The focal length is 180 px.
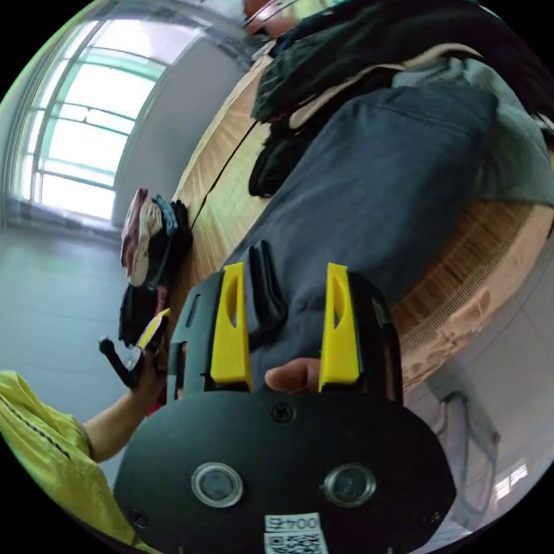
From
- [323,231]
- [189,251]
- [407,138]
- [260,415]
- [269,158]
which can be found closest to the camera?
[260,415]

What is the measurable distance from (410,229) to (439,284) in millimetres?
71

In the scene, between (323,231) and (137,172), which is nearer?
(323,231)

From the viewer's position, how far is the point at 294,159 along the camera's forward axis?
0.319 metres

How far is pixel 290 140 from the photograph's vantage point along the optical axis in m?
0.327

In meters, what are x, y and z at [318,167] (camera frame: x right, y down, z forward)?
(0.060, -0.163, 0.242)

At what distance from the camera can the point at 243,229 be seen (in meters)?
0.452

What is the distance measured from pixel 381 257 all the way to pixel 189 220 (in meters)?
0.883

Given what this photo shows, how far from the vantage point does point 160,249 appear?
699mm

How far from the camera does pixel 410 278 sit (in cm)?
15.9

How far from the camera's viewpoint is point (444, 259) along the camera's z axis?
0.484 feet

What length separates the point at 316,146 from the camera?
0.239m

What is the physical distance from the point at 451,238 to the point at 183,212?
1.010 m

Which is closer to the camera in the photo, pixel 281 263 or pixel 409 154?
pixel 409 154

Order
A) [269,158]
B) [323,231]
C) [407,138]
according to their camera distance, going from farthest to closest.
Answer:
[269,158] → [323,231] → [407,138]

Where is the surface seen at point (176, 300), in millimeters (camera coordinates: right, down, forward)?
(-483, 111, 814)

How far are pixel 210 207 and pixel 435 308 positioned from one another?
0.713 m

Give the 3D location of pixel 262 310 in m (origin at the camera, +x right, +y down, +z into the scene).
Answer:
(-0.023, 0.052, 0.285)

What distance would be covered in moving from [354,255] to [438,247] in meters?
0.090

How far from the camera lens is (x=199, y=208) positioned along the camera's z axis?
73.4 cm

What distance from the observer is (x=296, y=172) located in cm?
27.7

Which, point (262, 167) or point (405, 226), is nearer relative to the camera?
point (405, 226)

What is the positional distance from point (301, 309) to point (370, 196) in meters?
0.160
